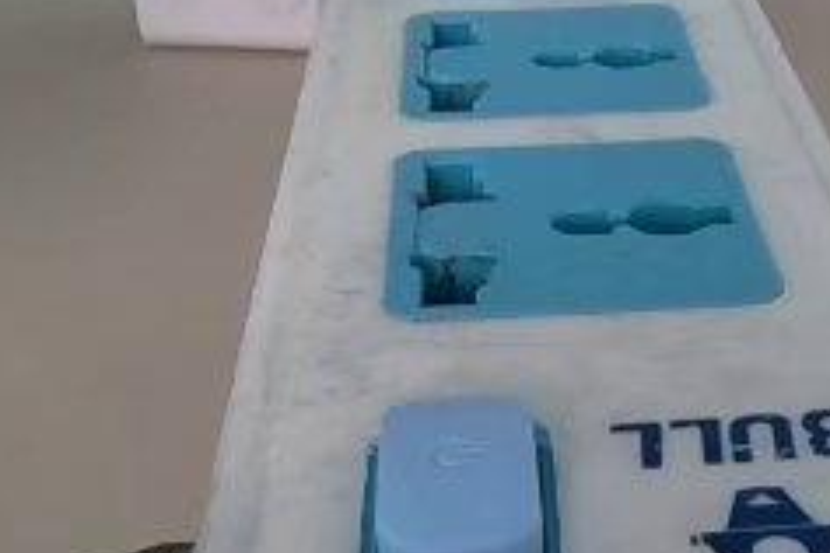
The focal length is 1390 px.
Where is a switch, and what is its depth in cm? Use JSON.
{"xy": [460, 530], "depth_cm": 8.3}
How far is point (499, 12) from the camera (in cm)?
17.0
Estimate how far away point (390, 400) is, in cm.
10.0
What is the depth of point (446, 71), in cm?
15.6
